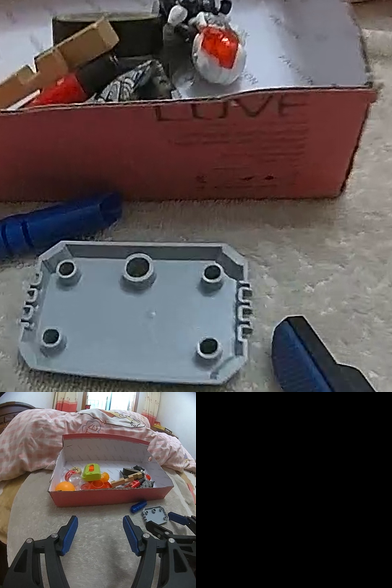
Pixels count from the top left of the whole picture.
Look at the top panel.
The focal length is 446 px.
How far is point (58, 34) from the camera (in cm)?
18.0
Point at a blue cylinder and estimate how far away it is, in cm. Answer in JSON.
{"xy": [52, 226], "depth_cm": 14.9}
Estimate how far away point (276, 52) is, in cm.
19.5
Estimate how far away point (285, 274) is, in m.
0.134
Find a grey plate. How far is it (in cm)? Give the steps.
Pixel: (139, 322)
Edge pixels: (21, 310), (251, 316)
Apparent size = √((251 - 21)² + (316 - 310)²) = 230 px
True size ≈ 7.1 cm
Depth = focal length × true size / apparent size = 446 × 7.1 / 230 = 13.8 cm
